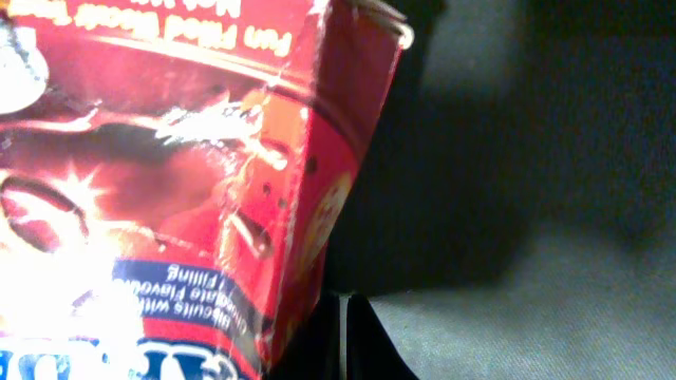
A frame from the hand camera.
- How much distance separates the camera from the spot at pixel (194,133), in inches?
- 2.7 in
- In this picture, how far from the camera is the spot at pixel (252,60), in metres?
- 0.067 m
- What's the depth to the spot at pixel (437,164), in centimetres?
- 9.1 cm
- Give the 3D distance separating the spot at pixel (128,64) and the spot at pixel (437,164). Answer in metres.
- 0.074 m
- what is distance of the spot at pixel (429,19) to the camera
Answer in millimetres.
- 85 mm
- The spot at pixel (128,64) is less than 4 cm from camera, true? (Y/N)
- N
